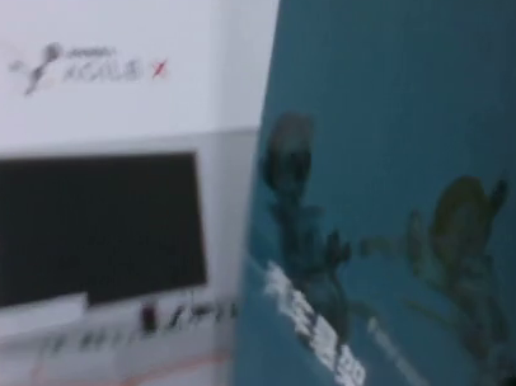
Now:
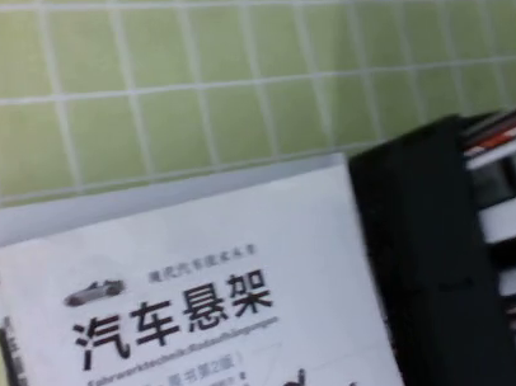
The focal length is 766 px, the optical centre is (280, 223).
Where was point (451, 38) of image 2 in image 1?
out of view
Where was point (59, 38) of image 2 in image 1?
out of view
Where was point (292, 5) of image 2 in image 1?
out of view
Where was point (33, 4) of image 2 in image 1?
out of view
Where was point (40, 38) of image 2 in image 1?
out of view
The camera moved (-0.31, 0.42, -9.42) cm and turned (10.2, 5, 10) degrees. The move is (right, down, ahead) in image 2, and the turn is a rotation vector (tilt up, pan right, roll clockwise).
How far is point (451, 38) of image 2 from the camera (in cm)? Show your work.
In image 1: out of view, so can't triangulate
Estimated depth ≈ 57.2 cm
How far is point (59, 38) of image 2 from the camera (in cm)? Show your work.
In image 1: out of view, so can't triangulate
Estimated depth ≈ 41.9 cm
